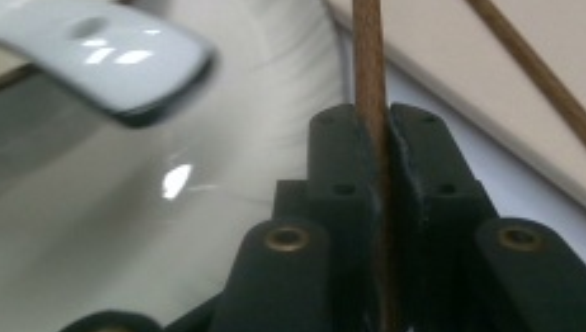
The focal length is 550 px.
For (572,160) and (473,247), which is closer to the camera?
(473,247)

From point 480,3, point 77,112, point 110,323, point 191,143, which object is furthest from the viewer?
point 480,3

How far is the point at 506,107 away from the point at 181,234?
12.3 cm

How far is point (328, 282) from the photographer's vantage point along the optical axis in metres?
0.066

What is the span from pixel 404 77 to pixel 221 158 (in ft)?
0.251

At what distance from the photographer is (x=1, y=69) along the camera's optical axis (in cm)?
9.4

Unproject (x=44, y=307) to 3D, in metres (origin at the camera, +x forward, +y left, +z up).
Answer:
(0.140, 0.060, -0.034)

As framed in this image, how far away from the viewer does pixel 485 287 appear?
6.7 cm

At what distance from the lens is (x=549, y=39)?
21.6 centimetres

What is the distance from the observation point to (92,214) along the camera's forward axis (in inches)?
5.98

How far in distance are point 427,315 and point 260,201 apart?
0.261 feet

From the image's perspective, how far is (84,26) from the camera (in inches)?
3.25

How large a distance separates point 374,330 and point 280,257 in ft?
0.086

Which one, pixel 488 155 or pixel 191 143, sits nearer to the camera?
pixel 191 143

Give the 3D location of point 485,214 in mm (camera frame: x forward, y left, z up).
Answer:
(77, -27, -7)

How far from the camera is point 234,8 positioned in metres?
0.185

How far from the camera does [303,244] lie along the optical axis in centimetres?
7.2

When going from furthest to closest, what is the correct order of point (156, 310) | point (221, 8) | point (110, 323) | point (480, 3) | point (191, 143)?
point (480, 3) → point (221, 8) → point (191, 143) → point (156, 310) → point (110, 323)

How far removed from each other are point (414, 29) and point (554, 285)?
16.1 cm

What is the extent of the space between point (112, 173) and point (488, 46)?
0.476 feet

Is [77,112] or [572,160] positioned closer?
[77,112]

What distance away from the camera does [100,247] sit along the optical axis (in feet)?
0.486

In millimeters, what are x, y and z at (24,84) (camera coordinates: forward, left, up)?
(91, 44, 13)
